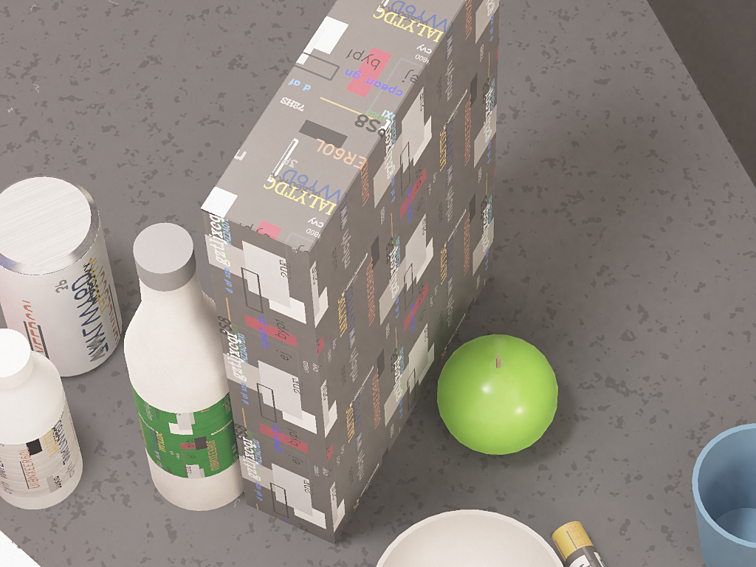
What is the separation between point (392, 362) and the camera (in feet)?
4.512

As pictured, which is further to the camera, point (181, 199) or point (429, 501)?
point (181, 199)

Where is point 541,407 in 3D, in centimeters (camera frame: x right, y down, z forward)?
(9.1, 6.9, 140.6)

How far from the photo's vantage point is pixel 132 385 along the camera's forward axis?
4.406 feet

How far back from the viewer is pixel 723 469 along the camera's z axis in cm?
138.2

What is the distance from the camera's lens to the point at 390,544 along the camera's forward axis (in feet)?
4.538

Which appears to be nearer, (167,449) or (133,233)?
(167,449)

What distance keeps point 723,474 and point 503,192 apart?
25.0 cm

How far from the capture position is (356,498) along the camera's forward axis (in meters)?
1.421

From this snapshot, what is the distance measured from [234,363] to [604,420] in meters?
0.266

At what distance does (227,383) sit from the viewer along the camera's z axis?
4.370ft

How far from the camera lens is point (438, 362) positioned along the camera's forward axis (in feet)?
4.833

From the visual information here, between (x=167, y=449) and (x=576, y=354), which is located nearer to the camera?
(x=167, y=449)

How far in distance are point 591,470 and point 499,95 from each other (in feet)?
0.884

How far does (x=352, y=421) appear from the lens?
1.346m

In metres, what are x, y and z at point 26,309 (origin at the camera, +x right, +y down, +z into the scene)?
(-0.198, 0.015, 1.413)

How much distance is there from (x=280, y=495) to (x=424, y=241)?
0.563ft
